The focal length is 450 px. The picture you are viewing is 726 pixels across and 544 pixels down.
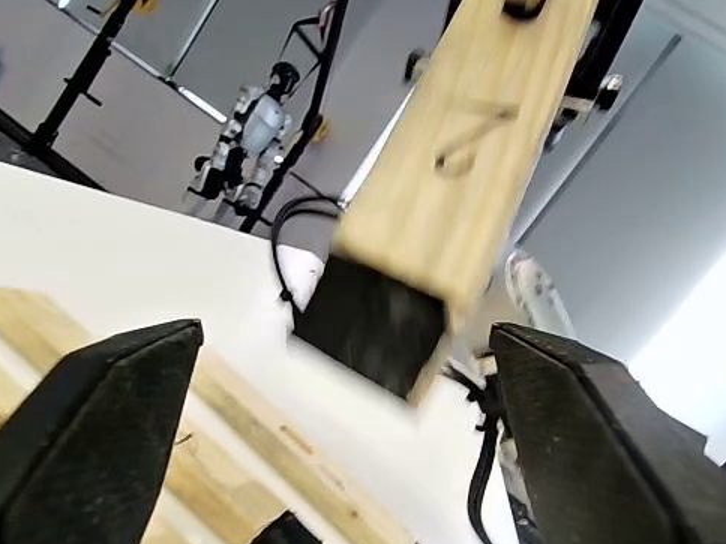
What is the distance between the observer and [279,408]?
16.24 inches

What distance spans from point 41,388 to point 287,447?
0.915ft

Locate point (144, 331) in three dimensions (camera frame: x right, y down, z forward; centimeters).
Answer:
(-4.1, 1.1, 8.5)

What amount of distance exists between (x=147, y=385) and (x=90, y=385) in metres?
0.014

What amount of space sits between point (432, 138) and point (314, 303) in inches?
2.25

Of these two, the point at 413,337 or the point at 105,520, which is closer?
the point at 105,520

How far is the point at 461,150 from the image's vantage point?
0.127 m

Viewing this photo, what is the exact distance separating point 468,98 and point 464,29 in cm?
2.3

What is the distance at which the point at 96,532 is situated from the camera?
61 mm

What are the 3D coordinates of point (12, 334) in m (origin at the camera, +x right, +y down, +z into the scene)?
(-0.206, 0.037, 0.265)

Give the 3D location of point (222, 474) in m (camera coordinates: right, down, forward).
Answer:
(-0.079, 0.115, 0.251)

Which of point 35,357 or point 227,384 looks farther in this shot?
point 227,384

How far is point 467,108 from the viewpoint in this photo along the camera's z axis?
0.428 ft

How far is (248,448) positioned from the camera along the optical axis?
0.318 meters

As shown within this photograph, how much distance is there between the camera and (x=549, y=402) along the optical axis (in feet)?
0.246

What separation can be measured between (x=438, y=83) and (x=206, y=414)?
0.283 meters

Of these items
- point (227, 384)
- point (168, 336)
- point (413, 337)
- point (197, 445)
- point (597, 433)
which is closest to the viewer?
point (597, 433)

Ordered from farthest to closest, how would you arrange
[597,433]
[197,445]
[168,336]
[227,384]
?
[227,384] → [197,445] → [168,336] → [597,433]

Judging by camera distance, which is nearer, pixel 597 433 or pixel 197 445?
pixel 597 433

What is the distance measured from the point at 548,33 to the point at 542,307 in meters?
0.181

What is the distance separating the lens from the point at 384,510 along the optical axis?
0.324m

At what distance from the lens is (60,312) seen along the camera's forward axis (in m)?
0.293

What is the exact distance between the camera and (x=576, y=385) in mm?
68
